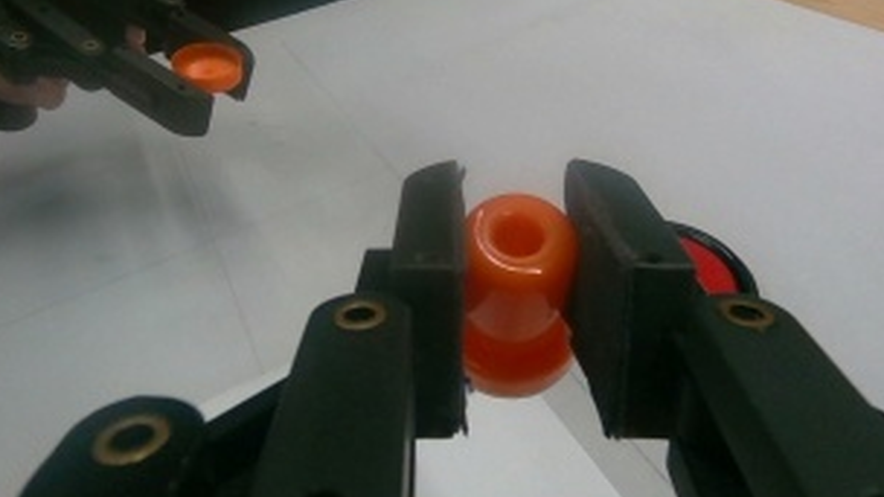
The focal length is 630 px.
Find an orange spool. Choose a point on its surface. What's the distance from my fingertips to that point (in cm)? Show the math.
Where the fingertips would meet: pixel (507, 227), depth ≈ 11.2 cm
Orange spool: pixel (521, 233), depth ≈ 9.6 cm
Forward = object depth - fingertip depth = 9.6 - 11.2 = -1.6 cm
Right of the fingertips ≈ 0.1 cm
Down from the fingertips ≈ 0.0 cm
Straight-line distance = √(forward² + right² + down²) = √((-1.6)² + 0.1² + 0.0²) = 1.6 cm
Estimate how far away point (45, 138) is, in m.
0.390
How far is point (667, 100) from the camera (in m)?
0.346
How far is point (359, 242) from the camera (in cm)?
28.3
